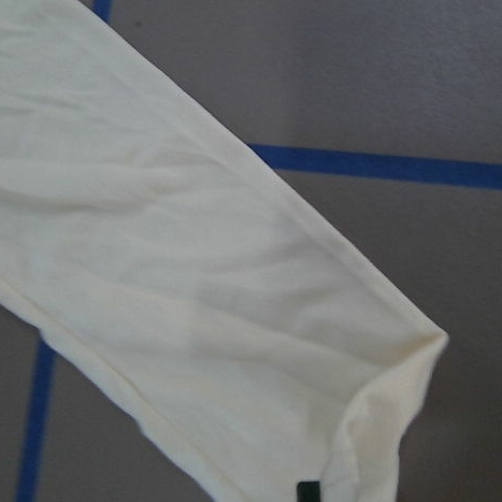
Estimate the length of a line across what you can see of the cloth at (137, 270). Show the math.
Actual size ≈ 12.4 cm
Endpoints: (63, 353), (249, 149)
Size in pixels = sqrt((249 - 63)^2 + (353 - 149)^2) = 276 px
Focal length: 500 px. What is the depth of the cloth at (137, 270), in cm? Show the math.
Distance from the camera = focal length * actual size / size in pixels = 500 * 12.4 / 276 = 22.5 cm
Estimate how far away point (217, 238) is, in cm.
21.5
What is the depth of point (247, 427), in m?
0.203
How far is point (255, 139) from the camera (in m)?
0.216
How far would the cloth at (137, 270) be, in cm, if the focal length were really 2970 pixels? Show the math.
Distance from the camera = focal length * actual size / size in pixels = 2970 * 12.4 / 276 = 133.4 cm
